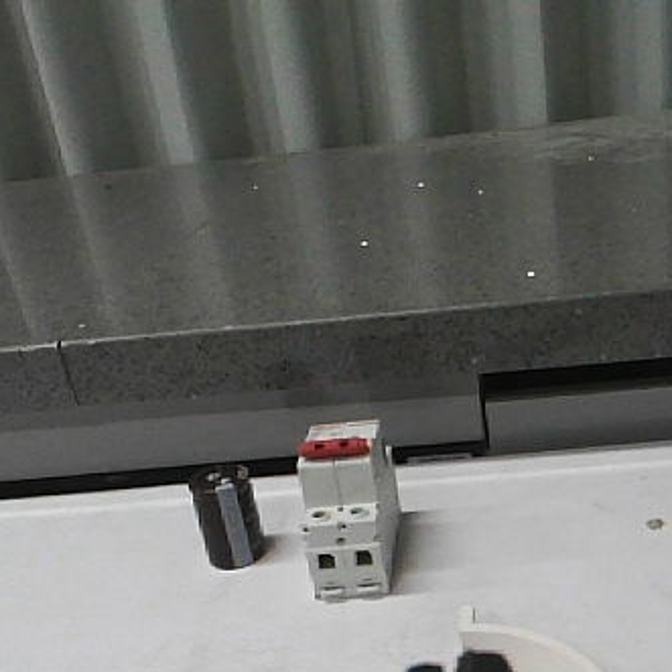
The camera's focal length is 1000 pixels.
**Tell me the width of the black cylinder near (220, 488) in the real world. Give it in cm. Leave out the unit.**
2.8

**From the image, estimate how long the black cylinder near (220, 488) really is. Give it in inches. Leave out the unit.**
2.0

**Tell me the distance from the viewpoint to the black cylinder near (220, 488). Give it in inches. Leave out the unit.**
19.5

